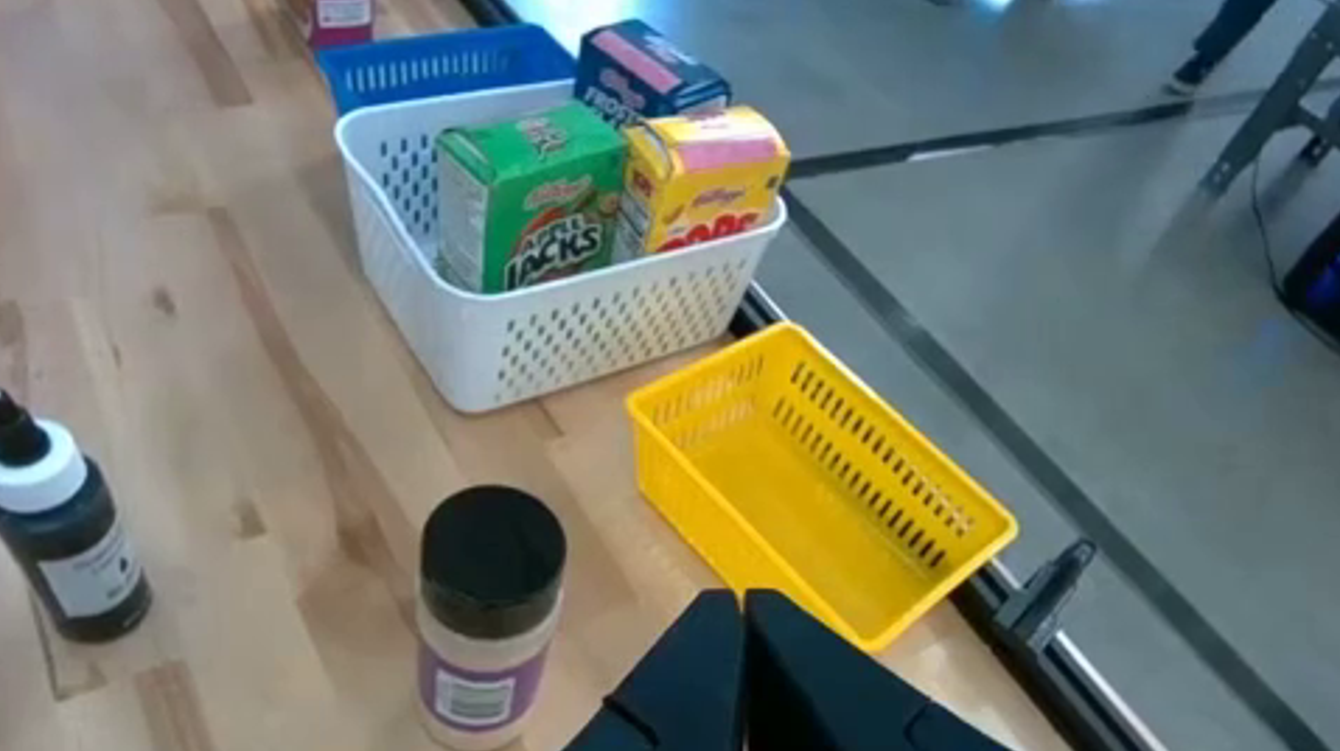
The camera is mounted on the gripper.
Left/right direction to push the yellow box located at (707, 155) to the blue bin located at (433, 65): left.
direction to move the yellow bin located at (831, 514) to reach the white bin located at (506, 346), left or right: left
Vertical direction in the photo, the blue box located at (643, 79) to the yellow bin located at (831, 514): down.
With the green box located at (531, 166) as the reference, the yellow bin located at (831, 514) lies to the right in the picture.
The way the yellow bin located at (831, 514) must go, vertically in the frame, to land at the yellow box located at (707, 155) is up.
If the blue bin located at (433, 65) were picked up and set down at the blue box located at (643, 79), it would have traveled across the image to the right.
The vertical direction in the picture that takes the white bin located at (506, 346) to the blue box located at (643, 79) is up.
